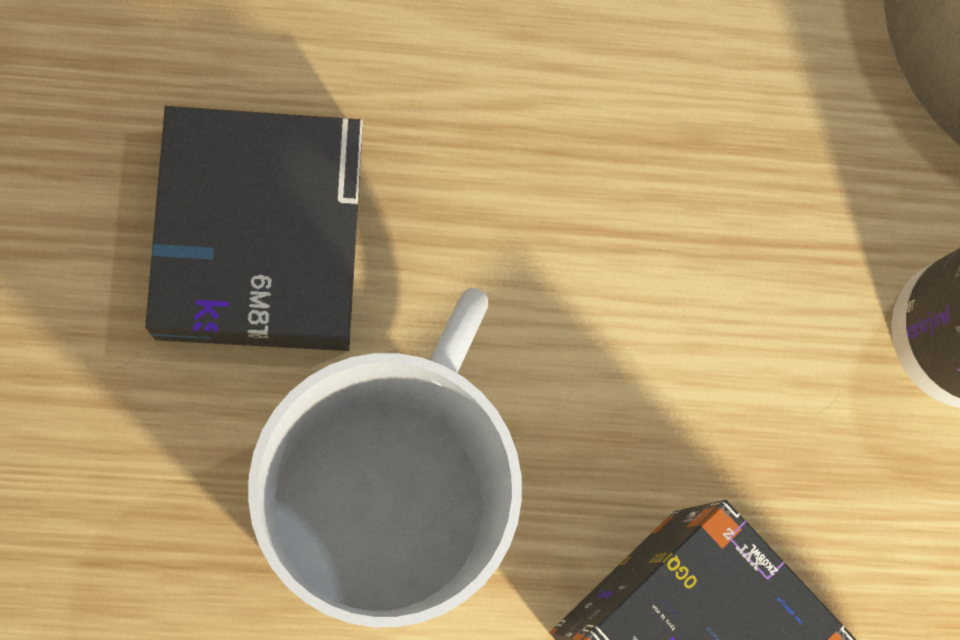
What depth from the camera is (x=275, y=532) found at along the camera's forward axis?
497 millimetres

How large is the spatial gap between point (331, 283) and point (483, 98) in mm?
106

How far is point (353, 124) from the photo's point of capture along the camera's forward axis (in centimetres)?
52.7

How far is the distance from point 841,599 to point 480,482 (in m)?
0.147

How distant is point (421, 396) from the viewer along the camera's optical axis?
49.4 centimetres

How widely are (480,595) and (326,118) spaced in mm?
188

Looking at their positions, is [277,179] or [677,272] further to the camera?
[677,272]

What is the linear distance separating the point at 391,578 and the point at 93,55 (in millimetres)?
234

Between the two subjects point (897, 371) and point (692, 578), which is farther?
point (897, 371)

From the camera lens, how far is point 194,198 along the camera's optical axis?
20.33 inches

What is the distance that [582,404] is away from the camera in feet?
1.788

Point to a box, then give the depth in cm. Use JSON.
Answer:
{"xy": [255, 229], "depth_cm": 51.6}

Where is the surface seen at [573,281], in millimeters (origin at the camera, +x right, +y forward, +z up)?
(37, 554, 15)

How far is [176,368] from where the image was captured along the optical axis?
20.99 inches

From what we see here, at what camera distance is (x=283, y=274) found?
51.4cm

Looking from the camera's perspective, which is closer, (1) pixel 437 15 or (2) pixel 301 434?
(2) pixel 301 434

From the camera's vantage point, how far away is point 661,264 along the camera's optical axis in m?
0.558

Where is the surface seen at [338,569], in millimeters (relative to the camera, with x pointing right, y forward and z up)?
(-52, 521, -92)
